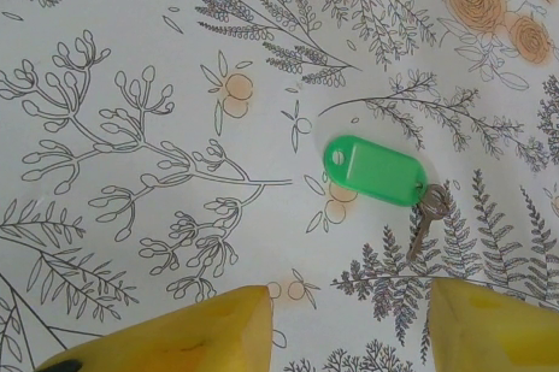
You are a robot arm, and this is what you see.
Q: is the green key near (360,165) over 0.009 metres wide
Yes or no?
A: Yes
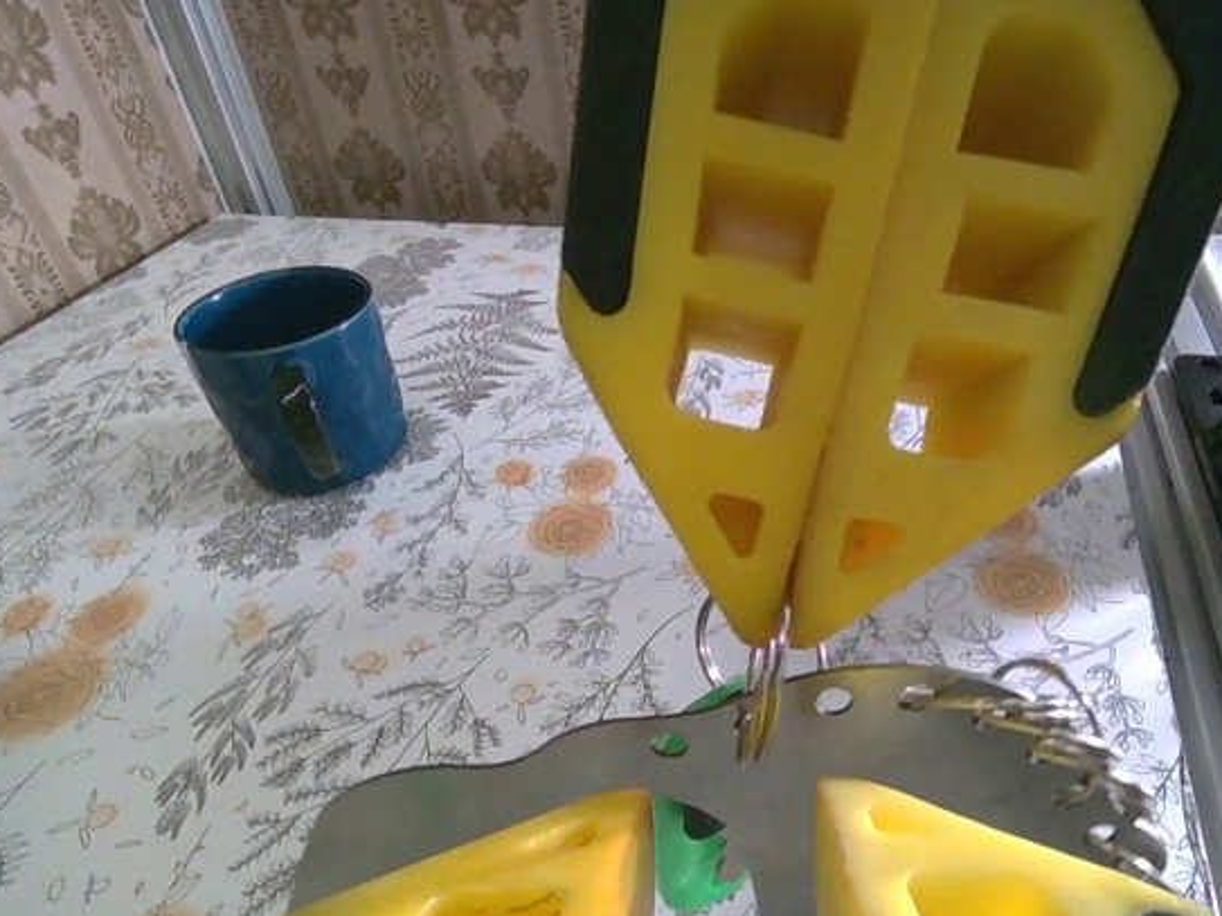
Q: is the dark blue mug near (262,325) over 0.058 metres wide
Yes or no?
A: Yes
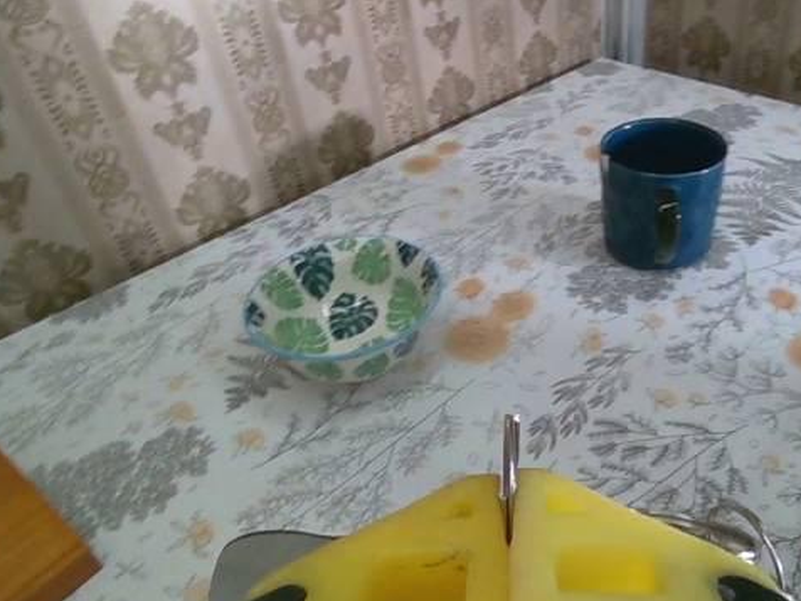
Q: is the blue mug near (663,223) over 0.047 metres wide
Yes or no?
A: Yes
